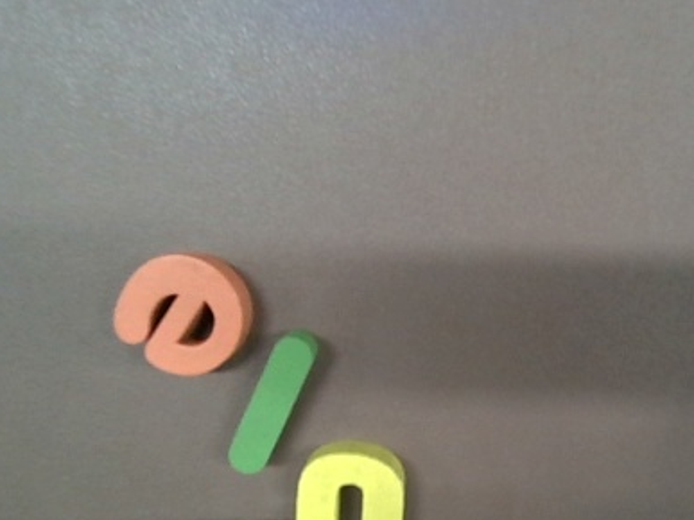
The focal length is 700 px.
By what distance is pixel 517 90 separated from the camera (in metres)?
0.141

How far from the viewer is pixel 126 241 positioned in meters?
0.156

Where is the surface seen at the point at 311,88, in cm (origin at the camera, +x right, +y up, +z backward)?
(-0.7, 3.5, -14.7)

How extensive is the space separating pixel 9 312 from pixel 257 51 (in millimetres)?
79

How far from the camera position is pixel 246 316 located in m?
0.149

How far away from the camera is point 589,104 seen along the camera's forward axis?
0.139 metres

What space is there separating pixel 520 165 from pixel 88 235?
9.3 cm

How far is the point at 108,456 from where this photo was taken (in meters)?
0.162

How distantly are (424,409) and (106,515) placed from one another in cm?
7.8

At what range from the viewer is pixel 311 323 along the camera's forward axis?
15.2 cm

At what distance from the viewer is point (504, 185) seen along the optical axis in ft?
0.470

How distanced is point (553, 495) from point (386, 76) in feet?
0.322

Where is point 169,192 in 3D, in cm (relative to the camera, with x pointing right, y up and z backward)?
(-3.7, 1.4, -15.3)

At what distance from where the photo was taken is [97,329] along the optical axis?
0.522ft

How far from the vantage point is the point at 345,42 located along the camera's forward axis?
0.476ft

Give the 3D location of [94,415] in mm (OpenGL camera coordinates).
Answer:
(-56, -35, -161)

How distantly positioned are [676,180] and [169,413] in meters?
0.121
